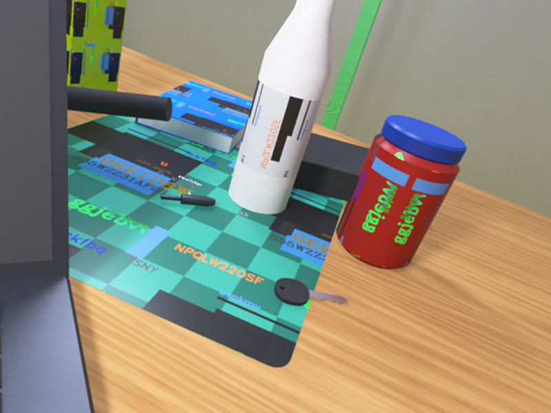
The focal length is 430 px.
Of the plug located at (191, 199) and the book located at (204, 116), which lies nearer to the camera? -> The plug
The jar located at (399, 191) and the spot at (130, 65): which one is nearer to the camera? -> The jar located at (399, 191)
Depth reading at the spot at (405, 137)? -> About 33.4 cm
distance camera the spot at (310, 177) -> About 47.3 cm
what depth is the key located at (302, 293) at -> About 31.6 cm
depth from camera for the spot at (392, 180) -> About 34.5 cm
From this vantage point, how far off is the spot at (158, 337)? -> About 25.0 cm
